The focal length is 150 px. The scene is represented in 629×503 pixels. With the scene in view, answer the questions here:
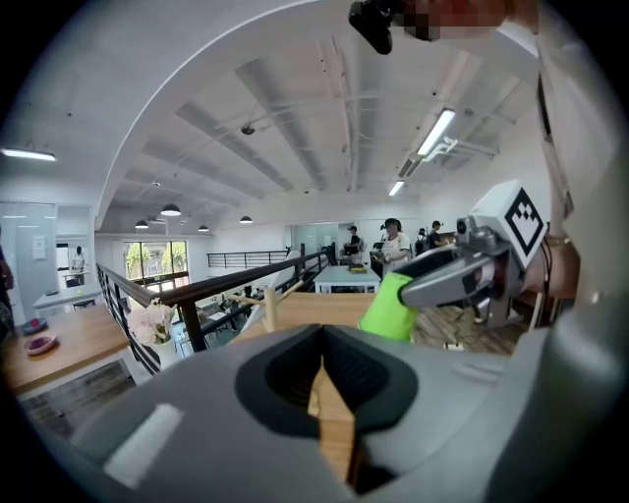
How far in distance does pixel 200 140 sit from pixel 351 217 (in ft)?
18.208

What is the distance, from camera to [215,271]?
6736mm

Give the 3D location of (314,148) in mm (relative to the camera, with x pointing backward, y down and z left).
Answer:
(-3403, -2676, 105)

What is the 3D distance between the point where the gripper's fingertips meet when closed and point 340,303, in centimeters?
99.7

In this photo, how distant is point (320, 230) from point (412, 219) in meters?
3.901

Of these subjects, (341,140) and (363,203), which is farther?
(363,203)

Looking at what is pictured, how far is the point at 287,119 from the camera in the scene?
2305mm

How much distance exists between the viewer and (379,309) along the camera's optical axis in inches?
6.19

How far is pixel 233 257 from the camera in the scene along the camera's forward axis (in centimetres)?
656.1

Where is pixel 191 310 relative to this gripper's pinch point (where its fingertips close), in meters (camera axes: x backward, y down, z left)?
(-0.415, 0.218, 0.590)

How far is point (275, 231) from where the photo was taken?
20.928 feet

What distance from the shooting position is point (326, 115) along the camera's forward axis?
7.424 feet

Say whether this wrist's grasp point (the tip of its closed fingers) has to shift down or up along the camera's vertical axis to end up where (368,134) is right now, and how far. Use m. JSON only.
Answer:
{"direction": "up", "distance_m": 2.631}

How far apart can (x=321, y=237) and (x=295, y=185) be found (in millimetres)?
2474

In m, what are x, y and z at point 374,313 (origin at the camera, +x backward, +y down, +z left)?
(-0.161, 0.074, -0.066)

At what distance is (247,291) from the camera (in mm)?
8616

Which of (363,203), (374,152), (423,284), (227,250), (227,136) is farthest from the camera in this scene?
(227,250)

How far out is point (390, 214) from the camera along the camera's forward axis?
5687 mm

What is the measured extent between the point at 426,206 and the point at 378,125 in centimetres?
389.8

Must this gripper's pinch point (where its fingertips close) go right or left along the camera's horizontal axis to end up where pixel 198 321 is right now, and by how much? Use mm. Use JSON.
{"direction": "left", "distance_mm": 581}

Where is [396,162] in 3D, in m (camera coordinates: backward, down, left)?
(-3.606, -2.564, -2.226)

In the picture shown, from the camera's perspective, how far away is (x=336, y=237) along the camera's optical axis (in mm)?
6252

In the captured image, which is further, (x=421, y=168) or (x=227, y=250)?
(x=227, y=250)

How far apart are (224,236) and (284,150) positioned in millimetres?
5326

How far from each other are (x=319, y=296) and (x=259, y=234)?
19.712 feet

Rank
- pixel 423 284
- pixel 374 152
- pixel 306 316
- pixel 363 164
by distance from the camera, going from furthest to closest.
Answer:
pixel 363 164, pixel 374 152, pixel 306 316, pixel 423 284

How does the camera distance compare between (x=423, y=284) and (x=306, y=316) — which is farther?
(x=306, y=316)
